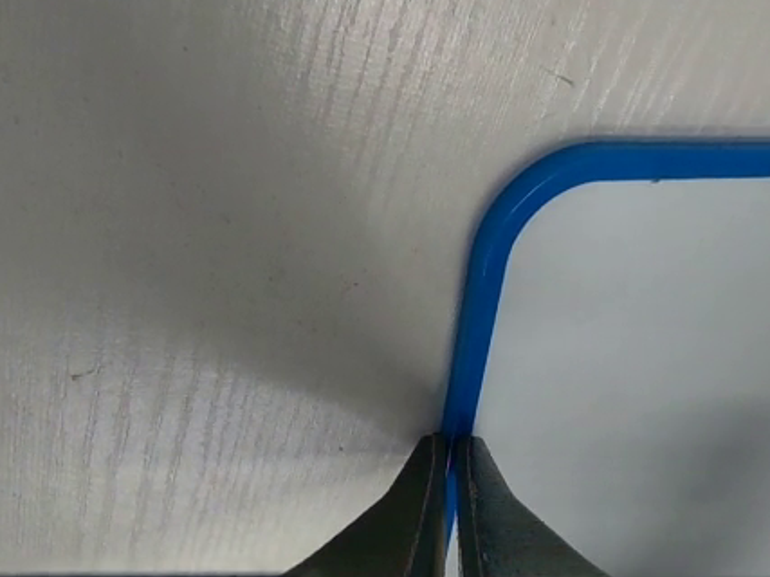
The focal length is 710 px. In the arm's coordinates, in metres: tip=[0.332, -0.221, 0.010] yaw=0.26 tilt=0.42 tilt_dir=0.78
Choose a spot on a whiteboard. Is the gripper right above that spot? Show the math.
Whiteboard: at (740, 372)
Going straight down, the gripper lands at: (449, 444)
Offset right in the image ≈ 0.071 m
Offset up in the image ≈ 0.002 m
Image right, in the arm's axes = (cos(yaw), sin(yaw)) = (cos(0.26), sin(0.26)) = (0.966, 0.257)
Image up, in the arm's axes = (-sin(yaw), cos(yaw)) = (-0.257, 0.966)
Move = offset right × image right + offset up × image up = 0.071 × (0.966, 0.257) + 0.002 × (-0.257, 0.966) = (0.068, 0.020) m
Goal = tip + move = (0.332, -0.221) + (0.068, 0.020) = (0.400, -0.201) m
Length of the move = √(0.068² + 0.020²) = 0.071 m
Lined up (within 0.02 m)? 0.071 ≥ 0.02, so no
